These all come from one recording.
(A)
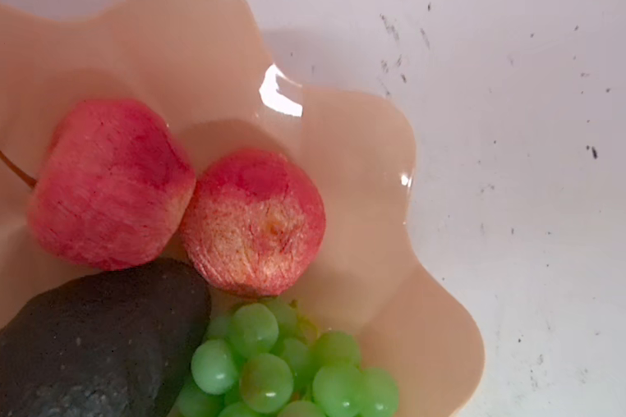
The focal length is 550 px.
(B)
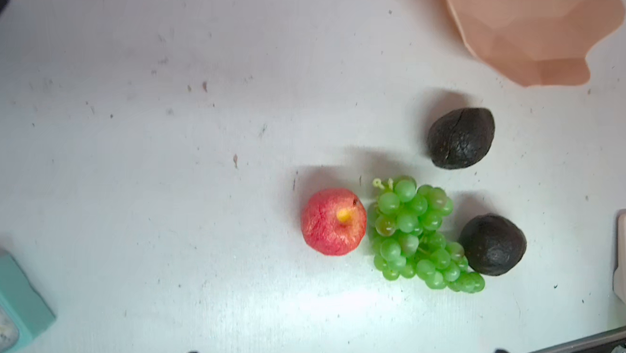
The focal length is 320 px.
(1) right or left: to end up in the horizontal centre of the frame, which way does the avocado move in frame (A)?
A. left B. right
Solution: B. right
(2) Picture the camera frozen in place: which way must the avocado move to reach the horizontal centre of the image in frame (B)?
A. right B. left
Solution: B. left
